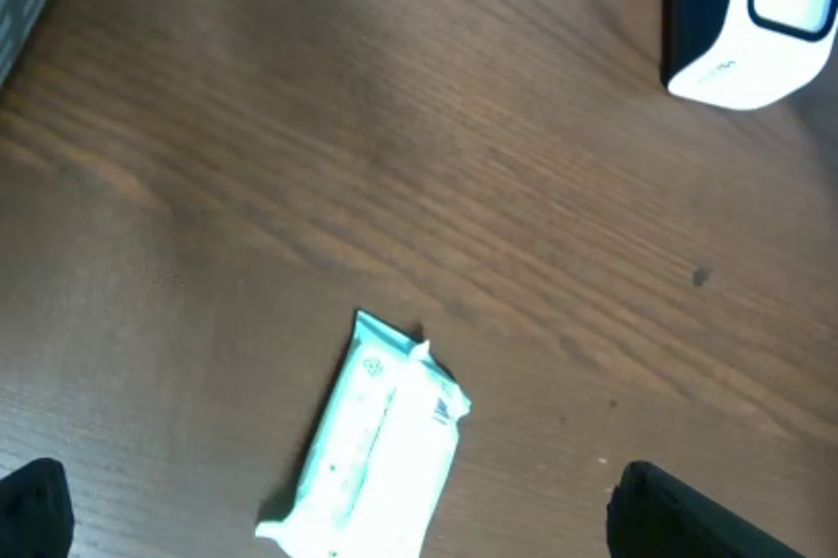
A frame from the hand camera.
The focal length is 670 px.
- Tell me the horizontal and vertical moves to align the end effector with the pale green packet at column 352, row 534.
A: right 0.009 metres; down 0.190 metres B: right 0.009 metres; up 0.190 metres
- A
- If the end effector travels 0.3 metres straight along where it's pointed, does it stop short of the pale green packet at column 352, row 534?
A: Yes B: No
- B
